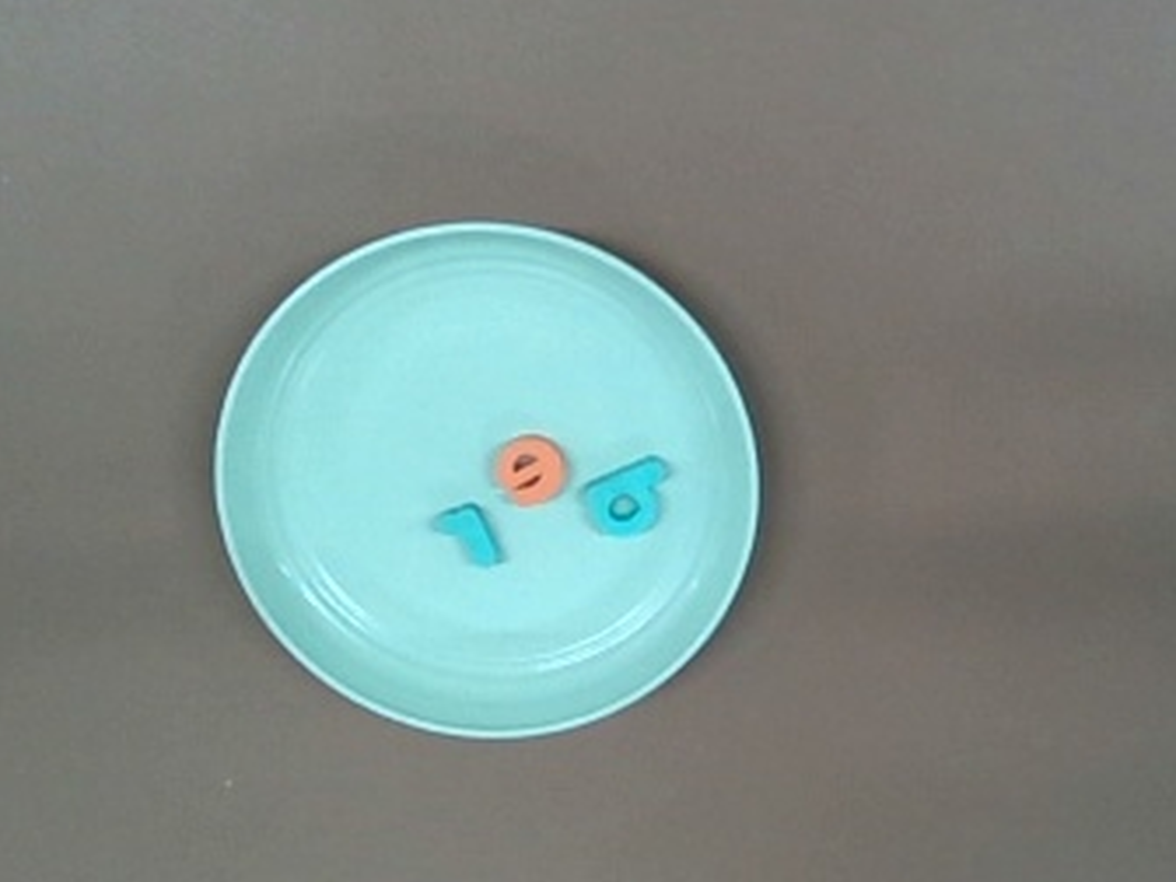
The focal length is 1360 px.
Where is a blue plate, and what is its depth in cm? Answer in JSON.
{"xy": [488, 470], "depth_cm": 51.7}
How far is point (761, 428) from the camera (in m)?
0.519
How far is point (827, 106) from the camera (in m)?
0.486
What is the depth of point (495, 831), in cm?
56.8
